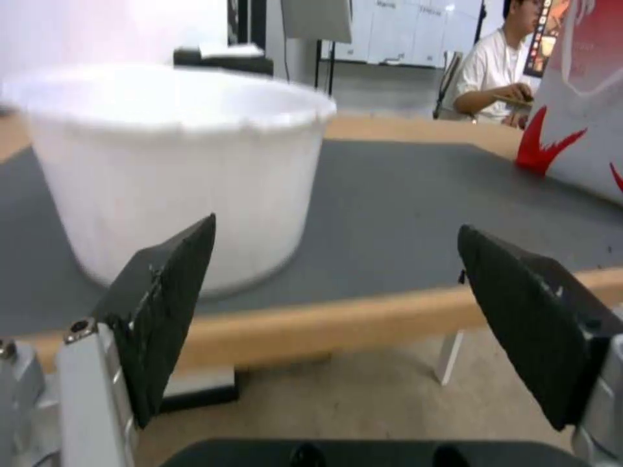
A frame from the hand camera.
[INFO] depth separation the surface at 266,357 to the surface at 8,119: 29 centimetres.
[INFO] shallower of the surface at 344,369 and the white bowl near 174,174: The white bowl near 174,174.
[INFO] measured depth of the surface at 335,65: 311 centimetres.
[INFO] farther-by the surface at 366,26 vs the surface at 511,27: 91 centimetres.
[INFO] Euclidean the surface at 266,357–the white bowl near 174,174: 11 centimetres.
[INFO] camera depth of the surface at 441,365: 127 centimetres.
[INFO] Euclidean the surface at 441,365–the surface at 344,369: 39 centimetres.
